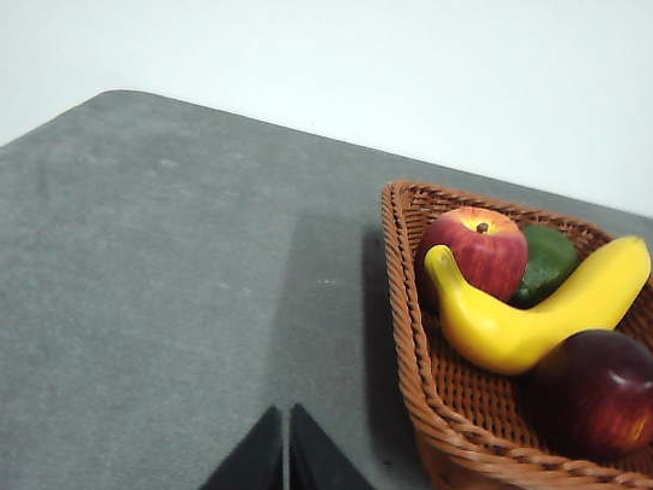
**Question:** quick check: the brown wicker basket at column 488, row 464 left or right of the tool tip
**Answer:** That's right.

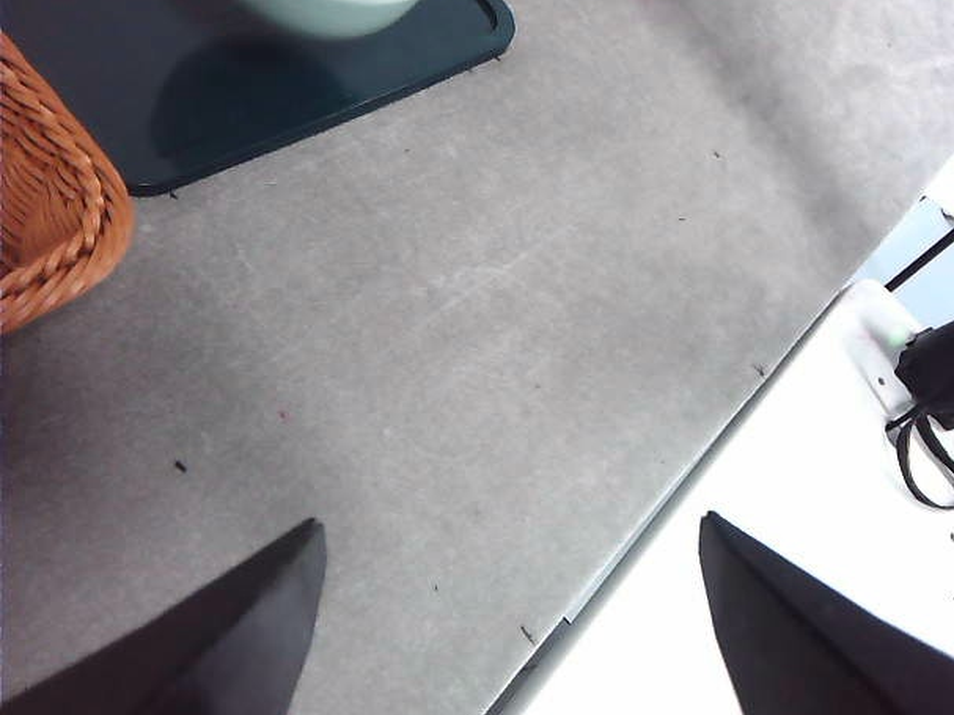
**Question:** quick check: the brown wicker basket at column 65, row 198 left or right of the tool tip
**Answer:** That's left.

